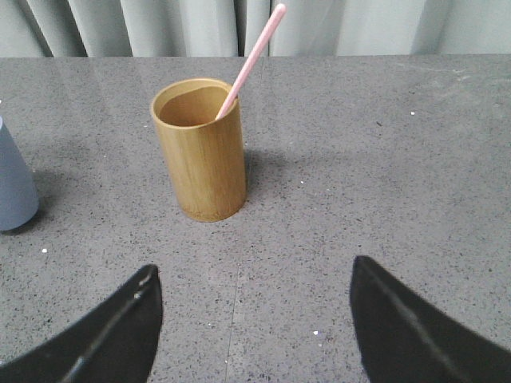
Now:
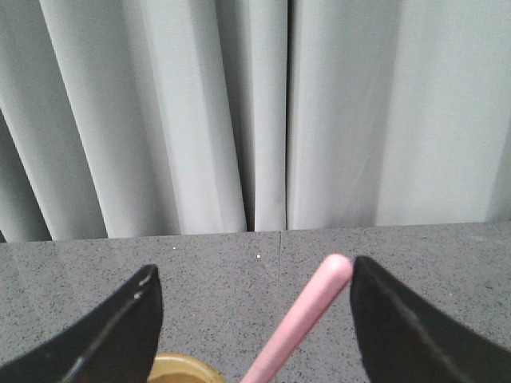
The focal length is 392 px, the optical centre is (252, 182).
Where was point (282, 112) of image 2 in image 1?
out of view
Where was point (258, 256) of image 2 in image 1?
hidden
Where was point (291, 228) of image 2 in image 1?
[271, 55]
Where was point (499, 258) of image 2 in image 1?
[409, 76]
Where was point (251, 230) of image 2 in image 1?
[242, 55]
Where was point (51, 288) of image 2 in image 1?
[100, 83]
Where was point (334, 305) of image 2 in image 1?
[294, 98]
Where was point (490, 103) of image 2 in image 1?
out of view
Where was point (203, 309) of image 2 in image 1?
hidden
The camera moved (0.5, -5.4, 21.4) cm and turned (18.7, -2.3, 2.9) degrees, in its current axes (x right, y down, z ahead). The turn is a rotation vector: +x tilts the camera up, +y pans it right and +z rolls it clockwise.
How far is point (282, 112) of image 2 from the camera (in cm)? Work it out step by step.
In image 1: out of view, so can't triangulate
Depth ≈ 44.2 cm
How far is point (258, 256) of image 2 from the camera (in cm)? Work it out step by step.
In image 1: hidden, so can't triangulate
Depth ≈ 46.3 cm
